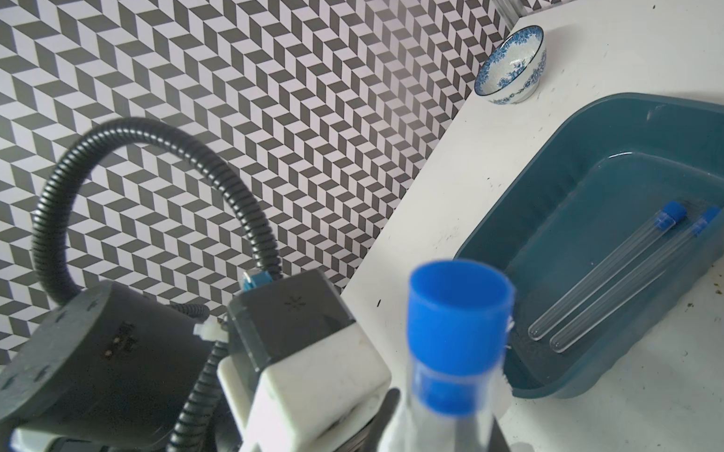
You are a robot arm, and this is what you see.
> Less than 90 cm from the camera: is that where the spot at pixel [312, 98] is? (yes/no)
yes
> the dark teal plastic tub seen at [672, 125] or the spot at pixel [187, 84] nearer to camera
the dark teal plastic tub seen at [672, 125]
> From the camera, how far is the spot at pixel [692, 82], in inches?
around 10.3 in
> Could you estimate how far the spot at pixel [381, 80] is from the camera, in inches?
around 22.7 in
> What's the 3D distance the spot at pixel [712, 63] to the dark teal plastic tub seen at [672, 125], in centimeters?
around 12.2 cm
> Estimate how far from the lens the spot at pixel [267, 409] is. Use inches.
around 3.1 in
